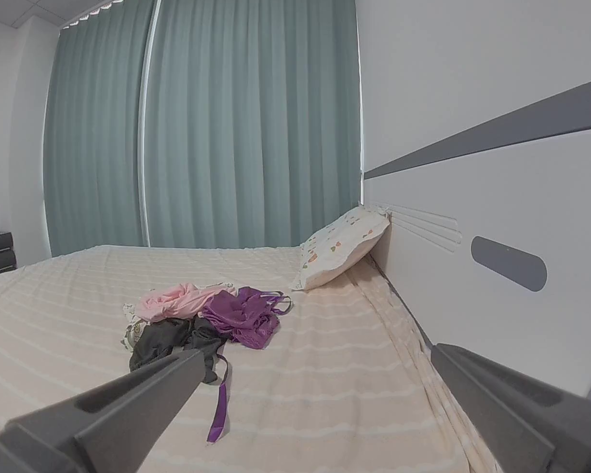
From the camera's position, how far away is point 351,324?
648 mm

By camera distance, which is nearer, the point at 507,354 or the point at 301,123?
the point at 507,354

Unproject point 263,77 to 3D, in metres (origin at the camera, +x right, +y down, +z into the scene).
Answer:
(-0.253, -1.195, 1.688)

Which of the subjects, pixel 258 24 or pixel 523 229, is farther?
pixel 258 24

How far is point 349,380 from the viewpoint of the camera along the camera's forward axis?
440mm

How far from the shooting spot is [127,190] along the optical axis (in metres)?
1.975

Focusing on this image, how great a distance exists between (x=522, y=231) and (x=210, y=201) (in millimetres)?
1952

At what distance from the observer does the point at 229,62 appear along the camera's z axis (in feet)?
5.541

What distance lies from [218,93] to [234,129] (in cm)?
33.6

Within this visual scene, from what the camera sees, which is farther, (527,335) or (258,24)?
(258,24)

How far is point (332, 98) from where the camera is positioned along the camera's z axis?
65.74 inches

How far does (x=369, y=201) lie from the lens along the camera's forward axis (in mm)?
1226

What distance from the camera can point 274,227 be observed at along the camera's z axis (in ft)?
6.241

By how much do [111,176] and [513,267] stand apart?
2690 millimetres

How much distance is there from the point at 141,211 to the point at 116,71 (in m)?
1.389

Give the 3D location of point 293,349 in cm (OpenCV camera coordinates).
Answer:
(-0.7, 26.2, 55.6)

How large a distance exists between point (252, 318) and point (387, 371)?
33.8 centimetres

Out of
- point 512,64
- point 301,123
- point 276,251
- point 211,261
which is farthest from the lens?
point 301,123

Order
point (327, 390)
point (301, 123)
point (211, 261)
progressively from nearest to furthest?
1. point (327, 390)
2. point (211, 261)
3. point (301, 123)

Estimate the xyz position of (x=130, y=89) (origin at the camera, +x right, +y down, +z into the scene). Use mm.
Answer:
(-1508, -1301, 1806)

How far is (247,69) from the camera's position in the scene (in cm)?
168.8

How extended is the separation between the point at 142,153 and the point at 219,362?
6.699ft

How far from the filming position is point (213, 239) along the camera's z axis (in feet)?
6.466
